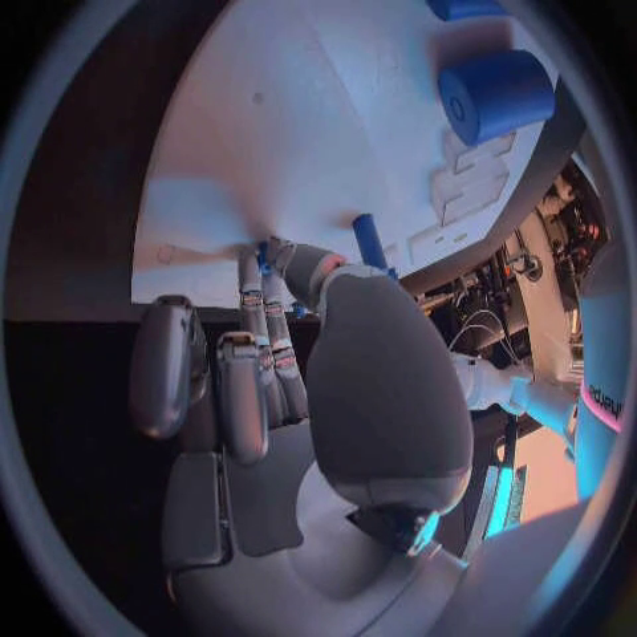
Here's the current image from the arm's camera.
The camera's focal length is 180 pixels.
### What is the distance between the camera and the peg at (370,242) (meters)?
0.113

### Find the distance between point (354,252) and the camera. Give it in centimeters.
18.7

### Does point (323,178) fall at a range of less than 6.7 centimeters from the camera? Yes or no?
no

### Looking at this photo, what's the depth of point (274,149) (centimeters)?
7.0

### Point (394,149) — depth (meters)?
0.081

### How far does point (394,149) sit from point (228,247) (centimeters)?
12.6

